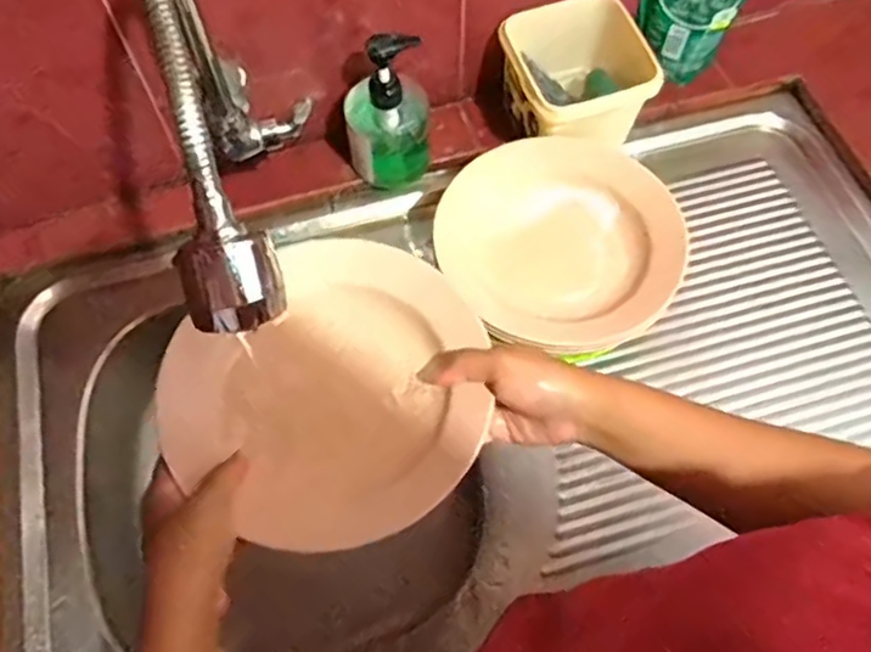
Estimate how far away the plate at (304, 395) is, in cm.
48.2
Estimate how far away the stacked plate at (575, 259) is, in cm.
67.7
